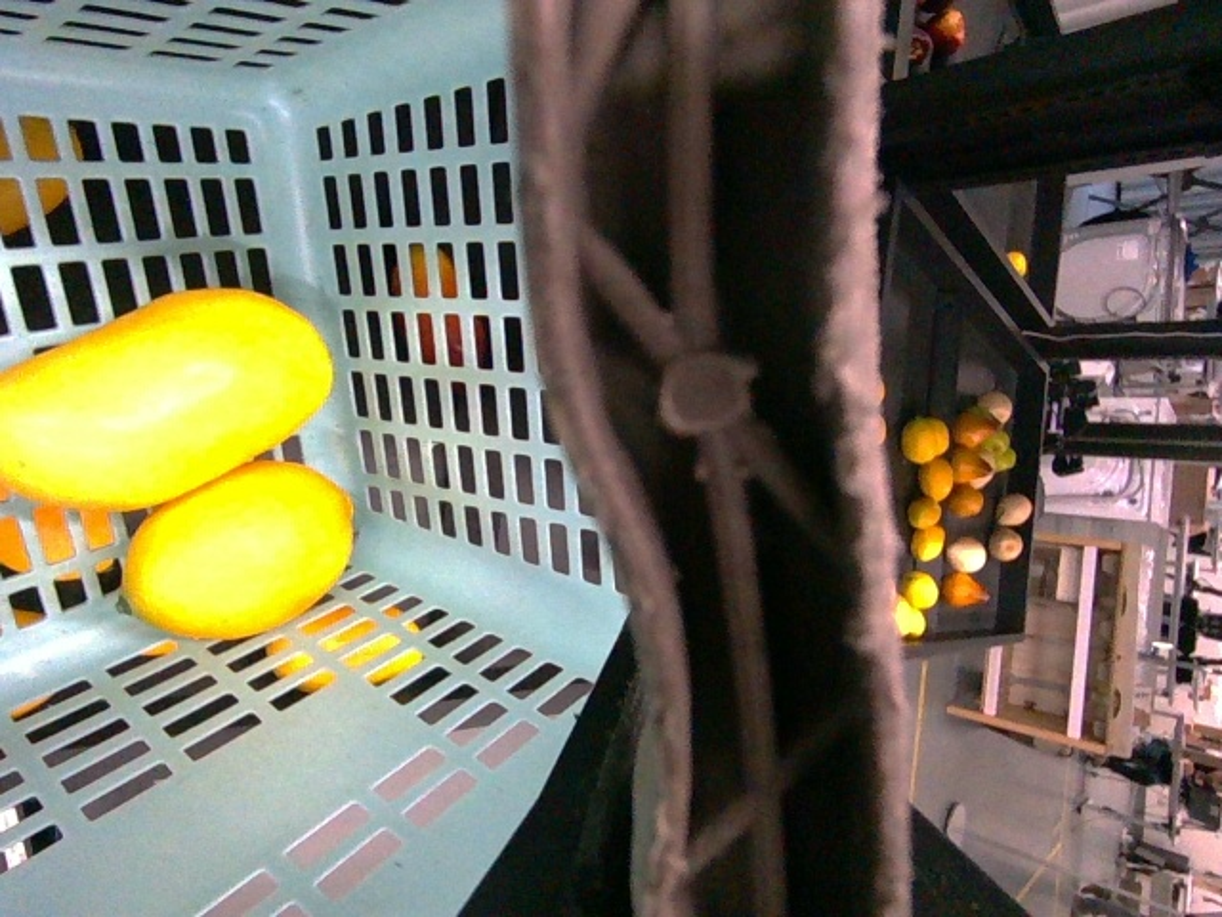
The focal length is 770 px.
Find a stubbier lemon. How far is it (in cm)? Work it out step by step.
Location: (239, 549)
Edges: (206, 485), (277, 624)
Span in the image = √((277 − 206)² + (624 − 485)²) = 156 px
Real span ≈ 5.9 cm
Distance from the camera = focal length × real span / span in the image = 770 × 5.9 / 156 = 29.1 cm
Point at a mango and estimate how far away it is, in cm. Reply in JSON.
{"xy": [165, 398], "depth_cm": 23.7}
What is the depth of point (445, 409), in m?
0.31
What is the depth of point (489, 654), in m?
0.28
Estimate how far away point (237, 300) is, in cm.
25.8
